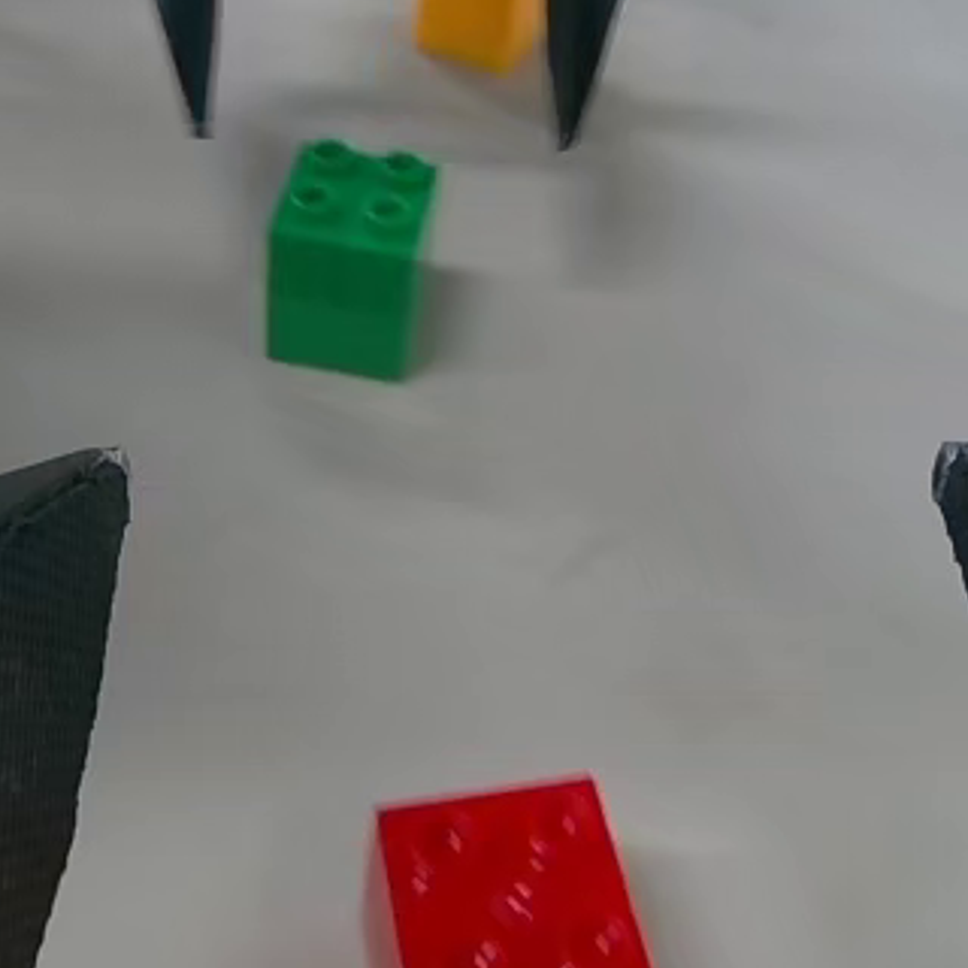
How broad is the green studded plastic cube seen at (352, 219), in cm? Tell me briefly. The green studded plastic cube seen at (352, 219) measures 2.9 cm across.
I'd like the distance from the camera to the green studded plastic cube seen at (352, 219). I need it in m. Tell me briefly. The green studded plastic cube seen at (352, 219) lies at roughly 0.234 m from the camera.
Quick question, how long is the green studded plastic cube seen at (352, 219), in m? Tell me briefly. In real life, the green studded plastic cube seen at (352, 219) is about 0.044 m long.
